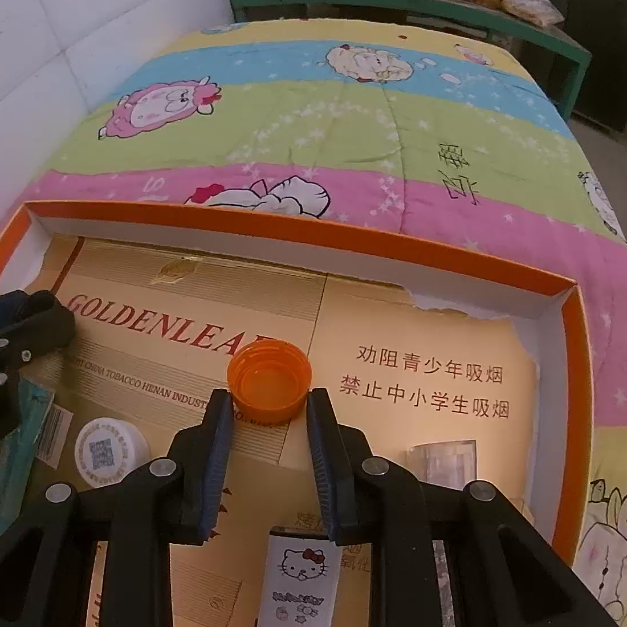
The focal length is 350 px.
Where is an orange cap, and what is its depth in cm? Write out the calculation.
Location: (269, 382)
Endpoints: (257, 423), (278, 339)
Apparent span = √((278 - 257)² + (423 - 339)²) = 87 px
True span ≈ 3.2 cm
Distance from the camera = focal length · true span / apparent span = 350 · 3.2 / 87 = 12.9 cm
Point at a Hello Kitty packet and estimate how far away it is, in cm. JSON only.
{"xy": [299, 591], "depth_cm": 8.7}
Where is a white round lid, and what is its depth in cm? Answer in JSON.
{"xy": [111, 452], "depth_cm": 11.3}
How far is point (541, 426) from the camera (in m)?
0.108
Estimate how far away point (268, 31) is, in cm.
35.6
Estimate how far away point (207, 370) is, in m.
0.142
